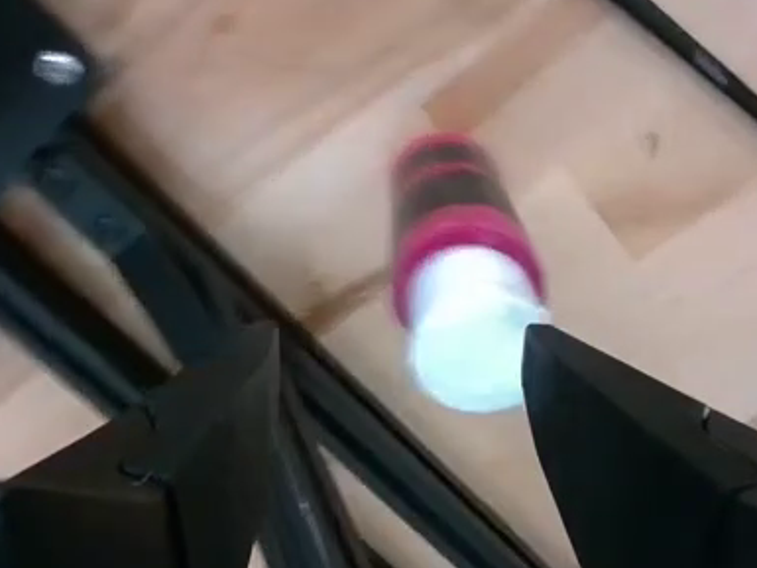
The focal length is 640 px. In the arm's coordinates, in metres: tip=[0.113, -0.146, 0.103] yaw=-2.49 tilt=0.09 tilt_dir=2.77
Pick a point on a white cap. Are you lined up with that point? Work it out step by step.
White cap: pixel (459, 272)
Going straight down, the gripper lands at: (355, 166)
Gap right in the picture ≈ 0.015 m
Gap up in the picture ≈ 0.006 m (measured in the arm's xy plane; from this camera angle, the point appears below the landing spot)
Picture right, in the arm's axes = (cos(yaw), sin(yaw)) = (cos(-2.49), sin(-2.49)) = (-0.795, -0.606)
Picture up, in the arm's axes = (-sin(yaw), cos(yaw)) = (0.606, -0.795)
Move = gap right × picture right + gap up × picture up = 0.015 × (-0.795, -0.606) + 0.006 × (0.606, -0.795) = (-0.008, -0.014) m
Target = tip + move = (0.113, -0.146) + (-0.008, -0.014) = (0.105, -0.160) m
Length of the move = √((-0.008)² + (-0.014)²) = 0.016 m
Lined up (within 0.02 m)? 0.016 < 0.02, so yes
